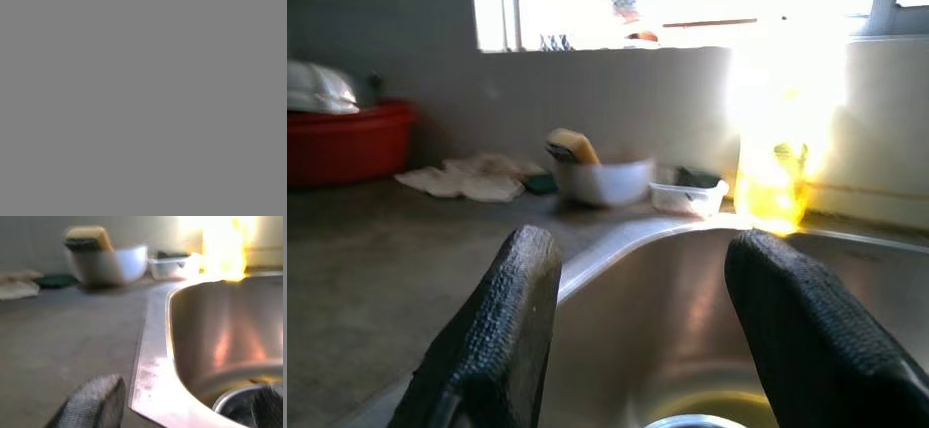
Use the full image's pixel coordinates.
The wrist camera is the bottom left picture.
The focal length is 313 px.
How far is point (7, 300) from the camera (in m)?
0.477
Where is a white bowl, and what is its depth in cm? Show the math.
Position in the image: (108, 262)
Edge pixels: (71, 268), (146, 264)
Apparent span = √((146 - 71)² + (268 - 264)²) = 75 px
Physical span ≈ 12.5 cm
Distance = focal length · physical span / apparent span = 313 · 12.5 / 75 = 52.2 cm
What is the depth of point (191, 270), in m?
0.550
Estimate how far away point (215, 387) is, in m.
0.543
